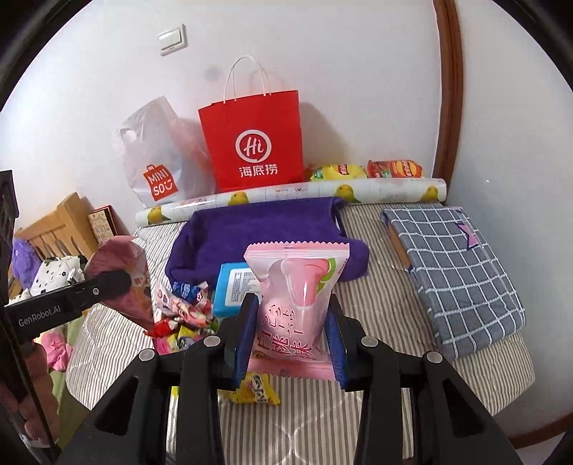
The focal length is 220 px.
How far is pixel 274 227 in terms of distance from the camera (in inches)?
18.91

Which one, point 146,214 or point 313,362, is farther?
point 146,214

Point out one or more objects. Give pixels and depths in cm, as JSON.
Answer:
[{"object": "quilt", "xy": [462, 280], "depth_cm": 29.6}, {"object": "pale pink pouch", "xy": [298, 303], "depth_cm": 9.7}, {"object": "blue pack", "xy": [236, 285], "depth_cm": 29.9}]

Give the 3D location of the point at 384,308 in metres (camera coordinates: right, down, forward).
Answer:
(0.145, 0.101, 0.313)

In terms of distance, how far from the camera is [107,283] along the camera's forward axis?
0.402 ft

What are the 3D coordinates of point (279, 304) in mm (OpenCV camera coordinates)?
(-6, 29, 102)

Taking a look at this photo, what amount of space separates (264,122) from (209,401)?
497mm

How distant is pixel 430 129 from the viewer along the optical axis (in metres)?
0.533

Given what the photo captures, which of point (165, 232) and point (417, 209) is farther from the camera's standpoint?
point (165, 232)

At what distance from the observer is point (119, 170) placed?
1.955 ft

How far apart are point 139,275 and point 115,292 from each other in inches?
1.14

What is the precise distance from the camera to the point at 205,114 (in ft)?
1.348

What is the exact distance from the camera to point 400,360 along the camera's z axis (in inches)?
2.58

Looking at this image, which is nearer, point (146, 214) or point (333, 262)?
point (333, 262)

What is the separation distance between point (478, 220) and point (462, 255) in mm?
263

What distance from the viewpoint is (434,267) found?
12.45 inches

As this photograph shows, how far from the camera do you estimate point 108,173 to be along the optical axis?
1.949 ft

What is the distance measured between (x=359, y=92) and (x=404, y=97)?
0.145 m
